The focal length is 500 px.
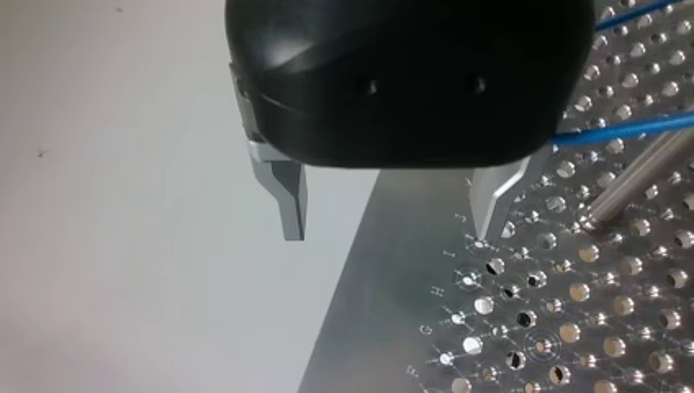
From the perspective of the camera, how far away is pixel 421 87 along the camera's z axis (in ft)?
0.265

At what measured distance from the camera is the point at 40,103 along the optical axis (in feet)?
3.648

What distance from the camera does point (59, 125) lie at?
1084 mm

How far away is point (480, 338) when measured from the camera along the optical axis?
23.9 cm

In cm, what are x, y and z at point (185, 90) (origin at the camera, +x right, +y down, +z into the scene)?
(-35.6, -25.8, 106.3)

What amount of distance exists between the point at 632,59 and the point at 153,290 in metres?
0.826

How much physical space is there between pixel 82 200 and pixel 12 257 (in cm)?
17.6

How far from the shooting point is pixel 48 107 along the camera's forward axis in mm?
1106

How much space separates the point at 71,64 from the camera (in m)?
1.136

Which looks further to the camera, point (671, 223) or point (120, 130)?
point (120, 130)

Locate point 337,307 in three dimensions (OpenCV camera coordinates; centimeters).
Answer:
(-0.7, 4.8, 25.3)

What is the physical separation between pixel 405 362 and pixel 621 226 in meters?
0.125

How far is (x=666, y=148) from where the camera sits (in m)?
0.169

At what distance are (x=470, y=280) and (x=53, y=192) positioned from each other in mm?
1037

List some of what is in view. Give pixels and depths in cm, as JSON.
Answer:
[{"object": "plain post", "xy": [647, 174], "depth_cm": 18.5}]

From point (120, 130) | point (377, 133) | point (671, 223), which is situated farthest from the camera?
point (120, 130)

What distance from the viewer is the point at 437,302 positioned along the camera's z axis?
0.247 meters

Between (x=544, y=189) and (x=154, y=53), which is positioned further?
(x=154, y=53)
